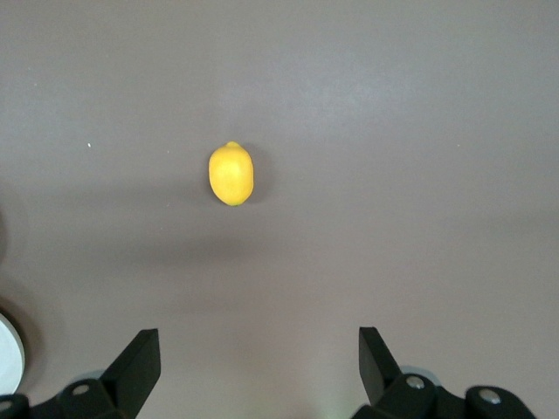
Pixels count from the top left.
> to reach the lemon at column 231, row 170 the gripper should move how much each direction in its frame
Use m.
Go 0.055 metres to the left, 0.079 metres up and 0.313 metres forward.
